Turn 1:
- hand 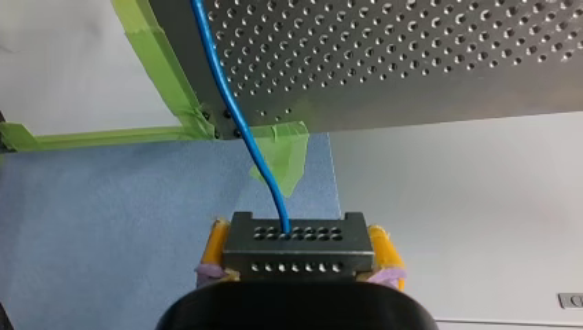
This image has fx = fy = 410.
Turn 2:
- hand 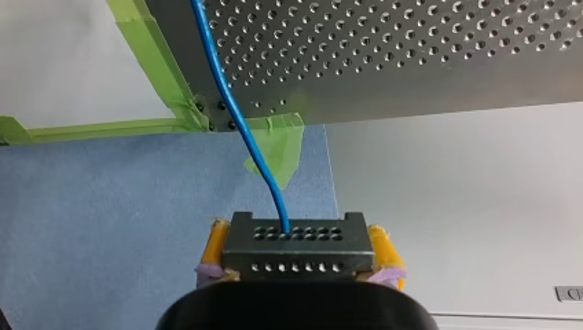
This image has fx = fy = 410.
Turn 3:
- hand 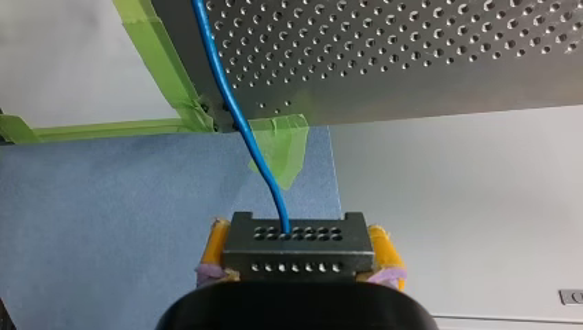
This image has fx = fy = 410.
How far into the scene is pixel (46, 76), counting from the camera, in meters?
approximately 0.505m
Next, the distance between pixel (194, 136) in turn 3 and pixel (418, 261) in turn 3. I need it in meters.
approximately 0.439m
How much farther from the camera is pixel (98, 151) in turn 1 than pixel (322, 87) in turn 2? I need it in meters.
0.219m
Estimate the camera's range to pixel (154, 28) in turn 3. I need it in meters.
approximately 0.418m
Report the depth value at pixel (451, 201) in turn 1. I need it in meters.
approximately 0.677m
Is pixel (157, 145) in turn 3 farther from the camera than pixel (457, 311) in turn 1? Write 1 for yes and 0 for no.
0
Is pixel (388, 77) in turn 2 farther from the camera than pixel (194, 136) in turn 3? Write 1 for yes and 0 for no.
0
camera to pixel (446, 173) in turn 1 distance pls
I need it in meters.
approximately 0.659m
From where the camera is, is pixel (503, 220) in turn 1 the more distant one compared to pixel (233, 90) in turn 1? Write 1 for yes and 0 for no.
1
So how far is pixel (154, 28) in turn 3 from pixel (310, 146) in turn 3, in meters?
approximately 0.303m
